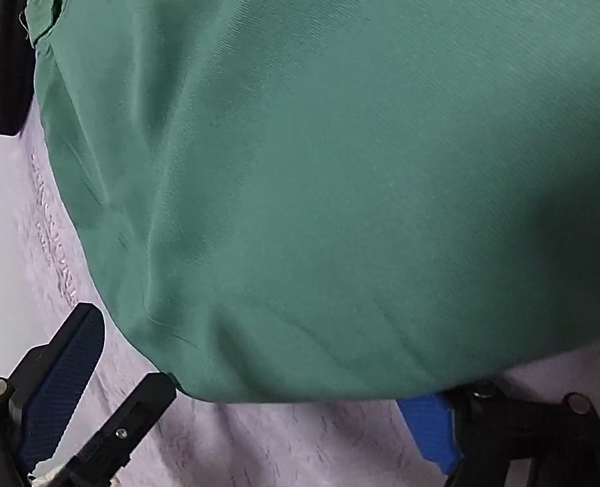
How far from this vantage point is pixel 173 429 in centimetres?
24.3

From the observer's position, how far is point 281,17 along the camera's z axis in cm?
8.2

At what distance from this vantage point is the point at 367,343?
90mm

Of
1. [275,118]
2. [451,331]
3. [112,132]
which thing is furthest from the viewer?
[112,132]

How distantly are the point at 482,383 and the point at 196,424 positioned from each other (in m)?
0.183

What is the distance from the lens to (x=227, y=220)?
0.116 metres

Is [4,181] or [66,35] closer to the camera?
[66,35]

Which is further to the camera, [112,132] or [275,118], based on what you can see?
[112,132]

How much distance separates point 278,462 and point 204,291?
0.092 m

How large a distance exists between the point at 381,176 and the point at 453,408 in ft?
0.187

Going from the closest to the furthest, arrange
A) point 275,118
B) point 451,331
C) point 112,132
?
point 451,331
point 275,118
point 112,132

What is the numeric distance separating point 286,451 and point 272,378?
5.8 cm

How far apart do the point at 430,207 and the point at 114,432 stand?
15.6 cm

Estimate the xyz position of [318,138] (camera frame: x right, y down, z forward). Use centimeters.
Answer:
(0.4, -2.3, 8.5)

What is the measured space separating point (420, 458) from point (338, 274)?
6.8cm

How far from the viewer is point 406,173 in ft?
0.234

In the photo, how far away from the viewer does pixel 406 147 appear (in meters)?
0.070

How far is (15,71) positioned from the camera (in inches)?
12.46

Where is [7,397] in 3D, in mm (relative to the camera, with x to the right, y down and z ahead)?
(-68, 40, 68)

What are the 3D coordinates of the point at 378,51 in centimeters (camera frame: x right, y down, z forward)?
(1.7, -3.8, 7.1)

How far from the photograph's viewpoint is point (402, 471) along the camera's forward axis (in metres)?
0.109

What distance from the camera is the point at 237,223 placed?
0.371 ft

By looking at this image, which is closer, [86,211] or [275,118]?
[275,118]
